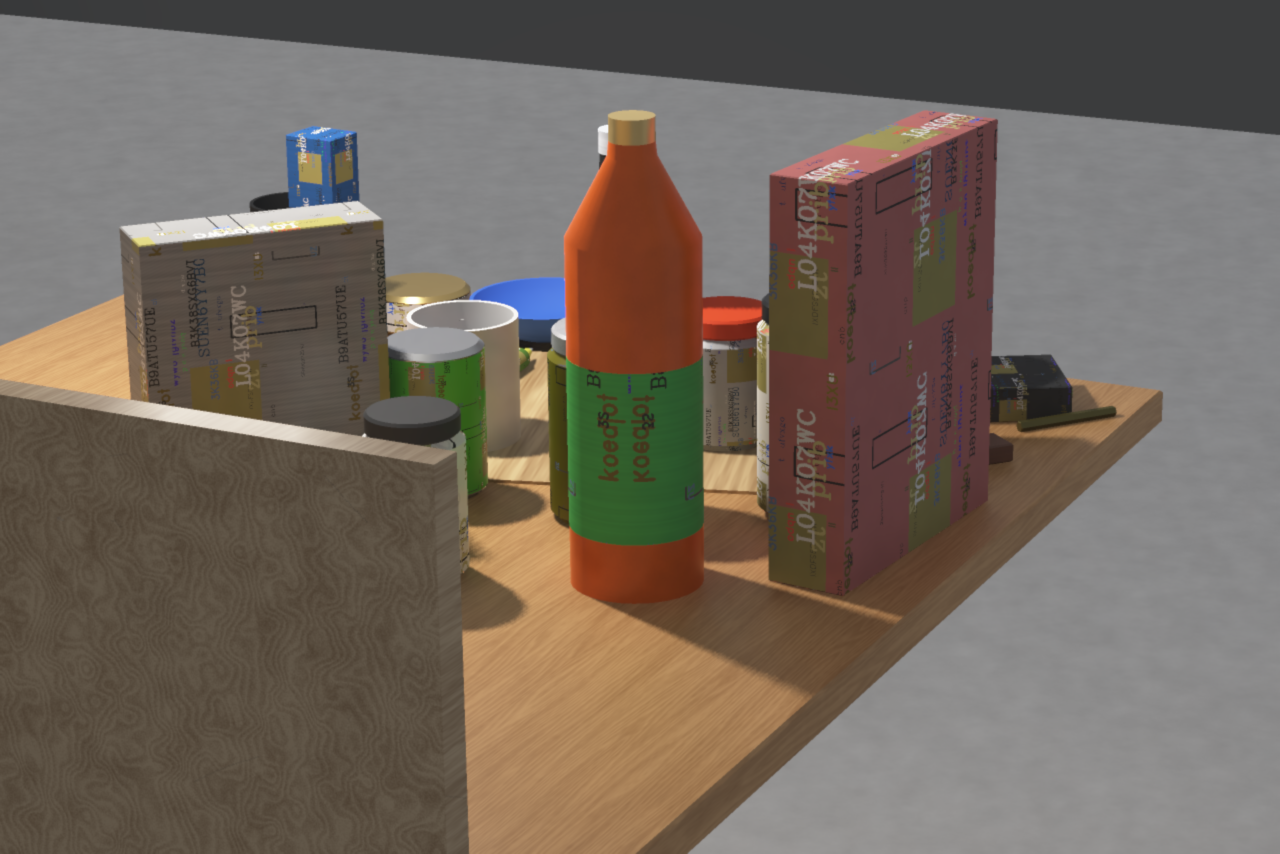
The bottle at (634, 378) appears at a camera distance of 1.93 metres.
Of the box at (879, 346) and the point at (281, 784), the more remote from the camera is the box at (879, 346).
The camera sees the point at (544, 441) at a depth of 2.28 metres.
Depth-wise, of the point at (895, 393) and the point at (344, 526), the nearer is the point at (344, 526).
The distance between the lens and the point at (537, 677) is 1.87 metres.
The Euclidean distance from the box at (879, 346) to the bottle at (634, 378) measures 0.16 metres.
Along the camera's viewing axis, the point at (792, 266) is 1.94 metres out.
